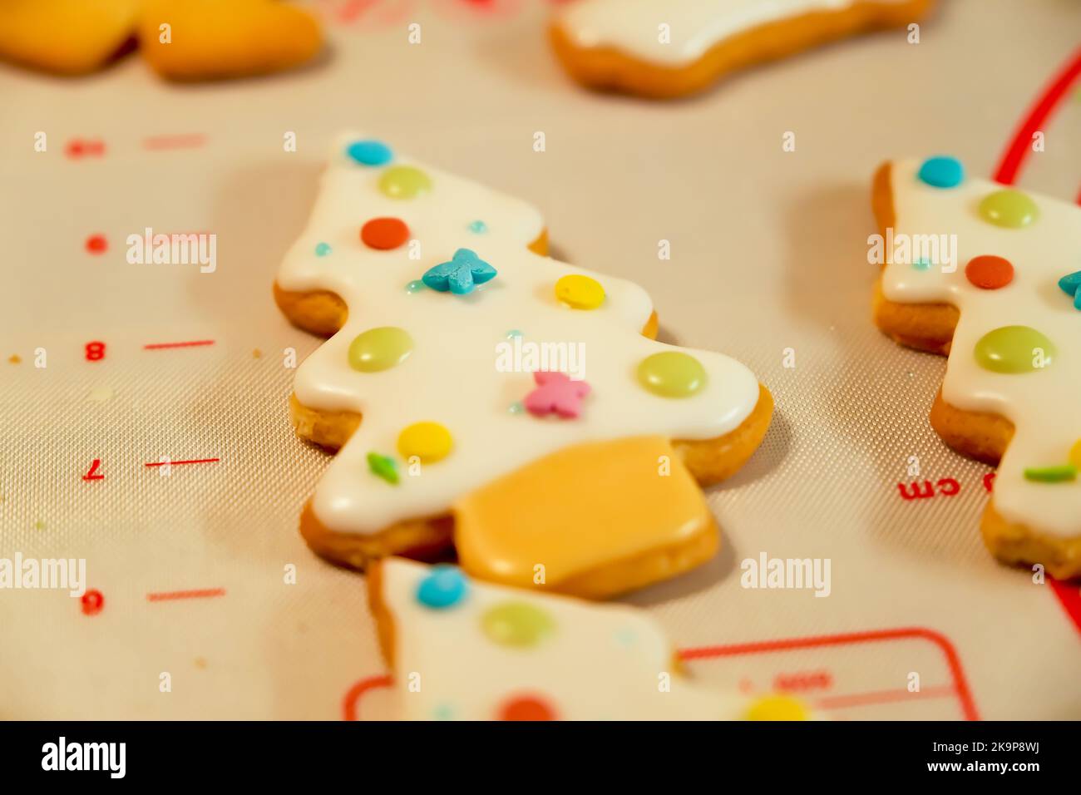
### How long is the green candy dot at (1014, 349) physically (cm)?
approx. 1.2 centimeters

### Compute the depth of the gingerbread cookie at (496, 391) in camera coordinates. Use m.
approx. 0.287 meters

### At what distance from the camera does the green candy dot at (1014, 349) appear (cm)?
approx. 29.2 centimeters

